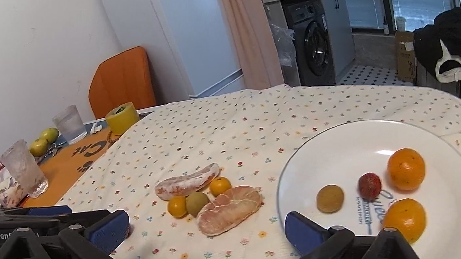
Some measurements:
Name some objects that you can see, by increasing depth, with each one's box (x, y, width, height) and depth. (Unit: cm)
1. orange fruit: [387, 148, 39, 43]; 16.8 cm
2. peeled pomelo segment: [197, 186, 65, 50]; 24.2 cm
3. yellow green fruit: [186, 192, 24, 25]; 26.2 cm
4. orange fruit: [167, 196, 20, 22]; 26.8 cm
5. orange fruit: [209, 177, 23, 20]; 27.0 cm
6. peeled pomelo segment: [155, 163, 65, 38]; 29.1 cm
7. clear plastic cup: [0, 139, 48, 59]; 41.4 cm
8. yellow tape roll: [105, 103, 35, 33]; 55.1 cm
9. clear plastic cup: [52, 105, 35, 40]; 63.8 cm
10. yellow green fruit: [29, 138, 20, 19]; 68.0 cm
11. yellow green fruit: [39, 128, 20, 16]; 74.5 cm
12. orange chair: [89, 47, 67, 72]; 117.1 cm
13. black washing machine: [283, 0, 53, 86]; 143.1 cm

